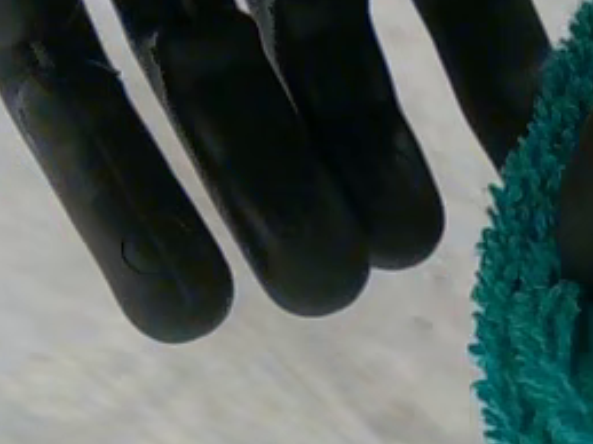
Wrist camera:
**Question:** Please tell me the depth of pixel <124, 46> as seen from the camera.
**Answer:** 712 millimeters.

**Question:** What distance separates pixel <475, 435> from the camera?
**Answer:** It's about 702 millimeters away.

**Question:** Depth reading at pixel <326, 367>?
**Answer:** 688 millimeters, roughly.

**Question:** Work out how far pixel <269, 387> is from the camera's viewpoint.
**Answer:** Around 675 millimeters.

